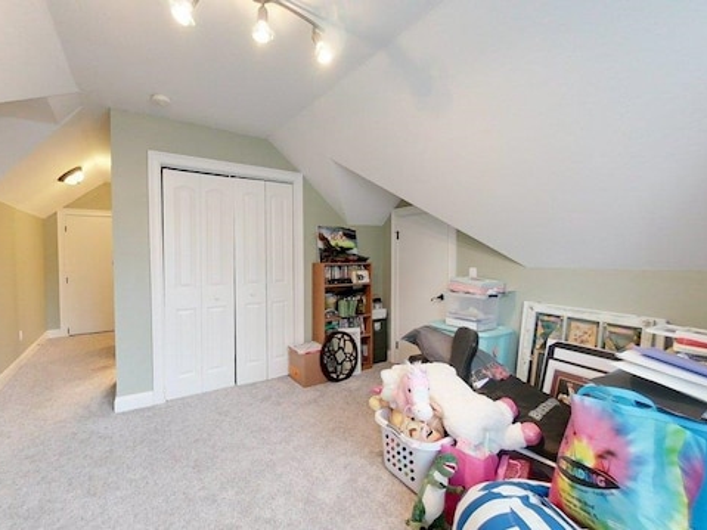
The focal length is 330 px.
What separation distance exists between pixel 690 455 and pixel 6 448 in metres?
3.48

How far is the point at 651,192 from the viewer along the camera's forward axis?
1.66m

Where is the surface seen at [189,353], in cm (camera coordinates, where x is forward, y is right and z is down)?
(286, -149, 80)

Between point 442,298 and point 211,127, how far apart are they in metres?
2.68

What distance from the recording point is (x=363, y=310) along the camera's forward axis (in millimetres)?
3618

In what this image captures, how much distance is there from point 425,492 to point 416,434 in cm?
27

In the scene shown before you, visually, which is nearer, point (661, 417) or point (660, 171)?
point (661, 417)

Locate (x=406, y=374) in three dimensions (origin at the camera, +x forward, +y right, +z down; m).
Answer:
(1.81, 0.28, 0.60)

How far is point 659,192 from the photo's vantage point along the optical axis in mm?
1645

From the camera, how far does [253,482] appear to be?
1.79m

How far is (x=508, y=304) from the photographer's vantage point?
2685 millimetres

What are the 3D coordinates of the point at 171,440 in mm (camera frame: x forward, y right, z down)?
(2154, -1245, 1197)

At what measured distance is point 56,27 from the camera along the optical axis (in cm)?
160

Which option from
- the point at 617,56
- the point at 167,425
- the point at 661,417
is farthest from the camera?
the point at 167,425

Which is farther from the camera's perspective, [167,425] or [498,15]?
[167,425]

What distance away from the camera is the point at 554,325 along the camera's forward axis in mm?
2415

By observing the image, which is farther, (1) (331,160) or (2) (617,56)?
(1) (331,160)

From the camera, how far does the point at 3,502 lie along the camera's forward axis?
1.56 m

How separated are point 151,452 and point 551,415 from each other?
2.42m

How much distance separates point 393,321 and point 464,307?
3.59ft

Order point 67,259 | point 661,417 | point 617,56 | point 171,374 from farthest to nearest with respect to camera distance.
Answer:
1. point 67,259
2. point 171,374
3. point 617,56
4. point 661,417

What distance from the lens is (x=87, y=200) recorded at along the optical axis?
482cm

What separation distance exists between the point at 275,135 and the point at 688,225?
2963 millimetres
